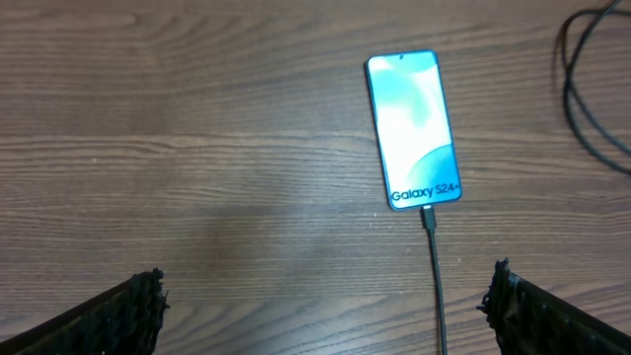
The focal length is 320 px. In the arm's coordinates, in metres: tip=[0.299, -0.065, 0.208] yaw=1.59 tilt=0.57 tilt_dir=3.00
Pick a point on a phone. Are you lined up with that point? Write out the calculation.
Phone: pixel (417, 148)
Going straight down, the gripper lands at: (292, 236)
Error right in the picture ≈ 0.124 m
Error up in the picture ≈ 0.088 m
Picture right, in the arm's axes = (cos(yaw), sin(yaw)) = (cos(1.59), sin(1.59)) = (-0.019, 1.000)
Picture up, in the arm's axes = (-sin(yaw), cos(yaw)) = (-1.000, -0.019)
Move = error right * picture right + error up * picture up = 0.124 * (-0.019, 1.000) + 0.088 * (-1.000, -0.019) = (-0.090, 0.122) m
Target = tip + move = (0.299, -0.065) + (-0.090, 0.122) = (0.209, 0.057) m
Distance to move = sqrt((-0.090)^2 + 0.122^2) = 0.152 m
Lined up (within 0.02 m)? 0.152 >= 0.02, so no
